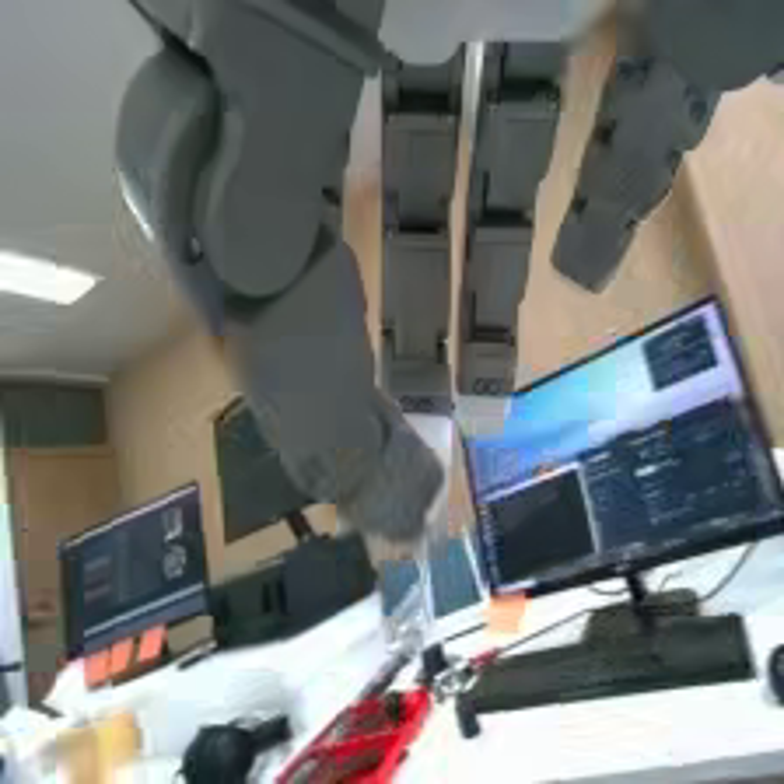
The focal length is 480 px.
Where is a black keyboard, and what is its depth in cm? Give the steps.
Location: (694, 652)
Edges: (482, 679), (746, 645)
Apparent span = sqrt((746 - 482)**2 + (679 - 645)**2) = 266 px
Physical span ~ 40.7 cm
Distance from the camera = focal length * physical span / apparent span = 480 * 40.7 / 266 = 73.4 cm
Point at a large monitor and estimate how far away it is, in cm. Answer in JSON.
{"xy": [649, 449], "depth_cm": 87.9}
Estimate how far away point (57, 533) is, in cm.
389.5
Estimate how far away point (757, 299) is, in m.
2.08
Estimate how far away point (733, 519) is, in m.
0.79
